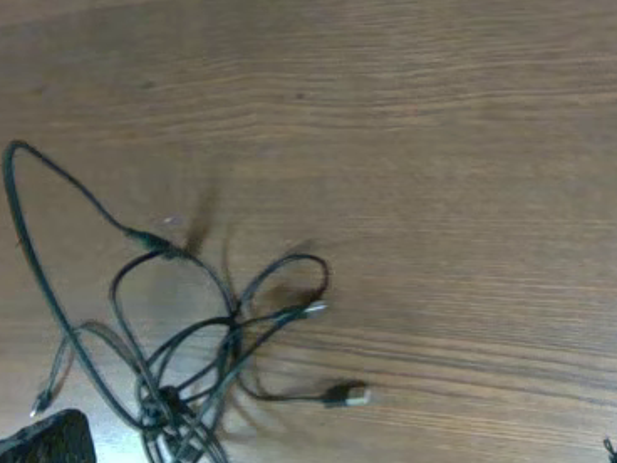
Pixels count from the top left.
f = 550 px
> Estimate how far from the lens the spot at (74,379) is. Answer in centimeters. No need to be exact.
45 cm.
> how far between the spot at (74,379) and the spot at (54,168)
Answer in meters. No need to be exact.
0.17 m.
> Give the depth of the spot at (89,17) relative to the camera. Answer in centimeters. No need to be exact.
44 cm.
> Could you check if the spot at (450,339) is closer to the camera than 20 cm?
No.
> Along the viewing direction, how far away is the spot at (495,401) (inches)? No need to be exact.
13 in.
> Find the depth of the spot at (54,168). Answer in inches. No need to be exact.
18 in.
